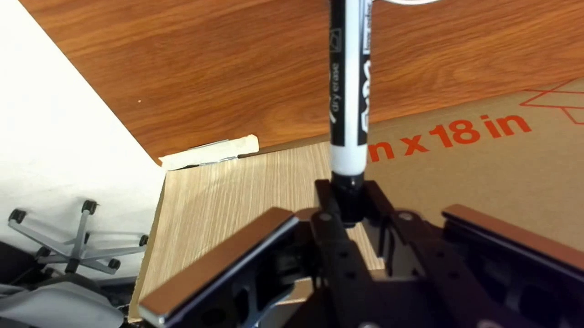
**From where the camera sits, does point (458, 67) lie nearer than point (27, 64)?
a. No
b. Yes**
b

**What's the range from the camera to point (447, 309)?
a. 5.4 centimetres
b. 7.7 centimetres
c. 11.0 centimetres**
b

**What's the camera depth reading for point (508, 58)?
a. 51.7 centimetres
b. 89.9 centimetres
c. 17.1 centimetres
d. 29.7 centimetres**
d

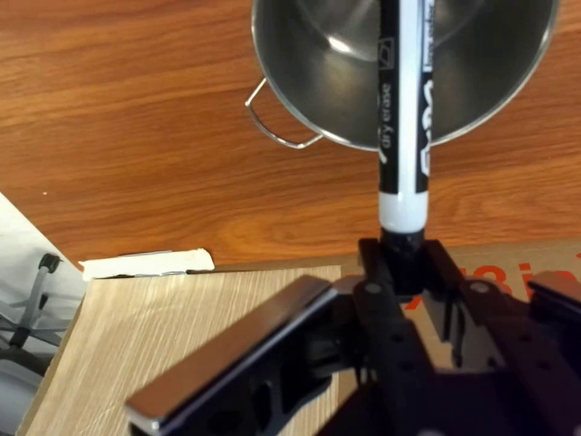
**From where the camera sits, does point (45, 191) lie nearer than point (514, 27)?
a. No
b. Yes**
a

**What's the range from the camera to point (551, 356)?
a. 19.1 centimetres
b. 8.5 centimetres
c. 12.7 centimetres**
b

**What's the camera depth reading for point (318, 214)?
a. 64.2 centimetres
b. 30.3 centimetres
c. 14.3 centimetres
d. 6.7 centimetres**
b

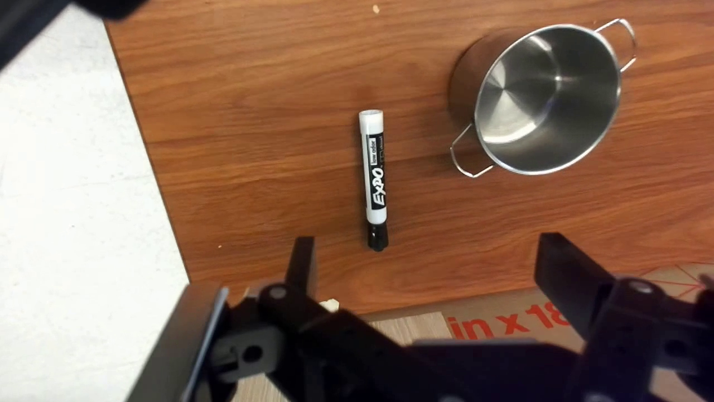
**From where the camera sits, does point (110, 87) lie nearer than point (526, 386)?
a. No
b. Yes**
a

**What's the range from the camera to point (40, 378)?
a. 267.9 centimetres
b. 131.1 centimetres
c. 64.1 centimetres
d. 547.6 centimetres**
b

**What's the camera depth reading for point (81, 176)?
a. 173.2 centimetres
b. 68.6 centimetres
c. 109.0 centimetres**
c

